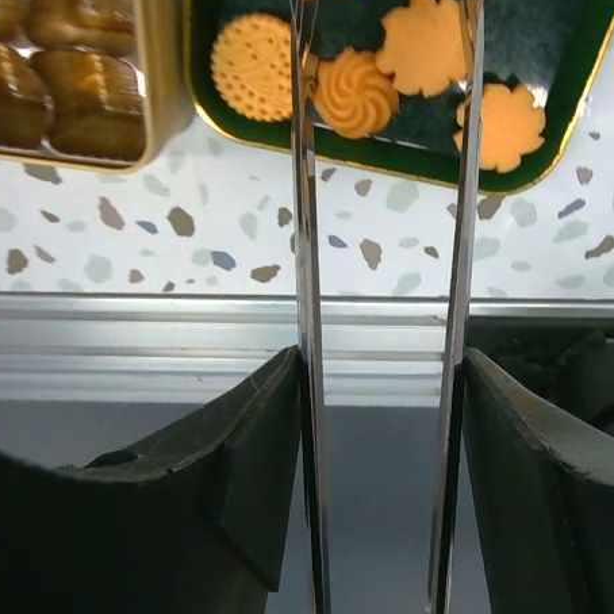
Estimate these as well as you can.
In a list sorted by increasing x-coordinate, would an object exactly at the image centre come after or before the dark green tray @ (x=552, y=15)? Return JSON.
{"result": "before"}
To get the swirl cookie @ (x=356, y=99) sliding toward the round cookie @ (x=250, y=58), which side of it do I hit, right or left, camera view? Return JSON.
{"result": "right"}
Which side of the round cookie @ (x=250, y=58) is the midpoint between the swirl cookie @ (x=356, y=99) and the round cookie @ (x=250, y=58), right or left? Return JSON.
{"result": "right"}
